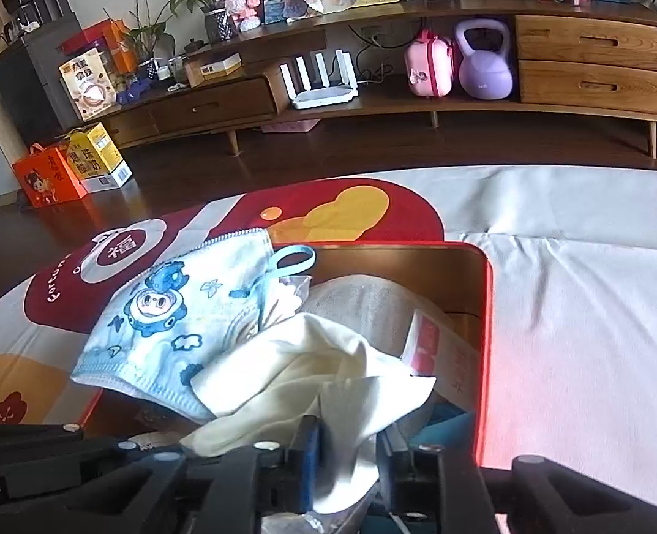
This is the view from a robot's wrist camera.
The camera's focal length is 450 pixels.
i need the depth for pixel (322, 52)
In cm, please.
153.5
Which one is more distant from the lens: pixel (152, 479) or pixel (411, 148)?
pixel (411, 148)
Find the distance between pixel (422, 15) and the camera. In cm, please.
123.9
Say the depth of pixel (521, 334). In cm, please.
24.2
